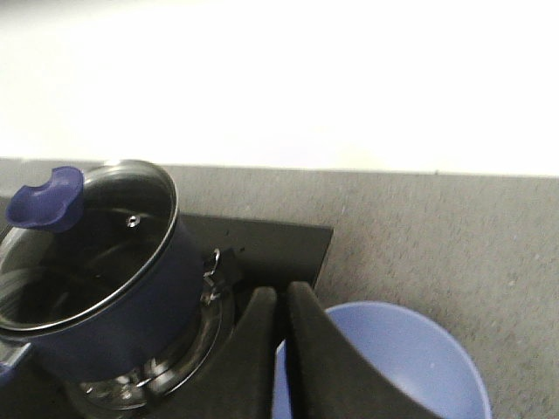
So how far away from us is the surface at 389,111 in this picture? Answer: 49.6 centimetres
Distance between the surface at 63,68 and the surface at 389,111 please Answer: 46.4 centimetres
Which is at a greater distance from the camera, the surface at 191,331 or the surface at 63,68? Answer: the surface at 63,68
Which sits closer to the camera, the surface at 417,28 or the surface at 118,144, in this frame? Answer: the surface at 417,28
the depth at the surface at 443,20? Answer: 40.8 centimetres
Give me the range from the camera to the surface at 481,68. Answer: 42.8 centimetres
